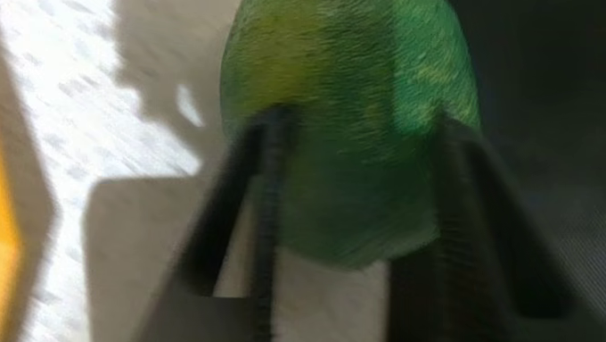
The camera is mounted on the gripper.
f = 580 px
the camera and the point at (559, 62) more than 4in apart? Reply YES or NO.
YES.

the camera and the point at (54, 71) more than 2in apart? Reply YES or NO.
YES.

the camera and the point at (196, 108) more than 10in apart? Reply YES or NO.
NO.

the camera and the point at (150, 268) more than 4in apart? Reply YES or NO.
YES.

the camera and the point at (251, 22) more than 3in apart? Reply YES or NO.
YES.

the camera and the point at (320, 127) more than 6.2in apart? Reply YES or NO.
NO.

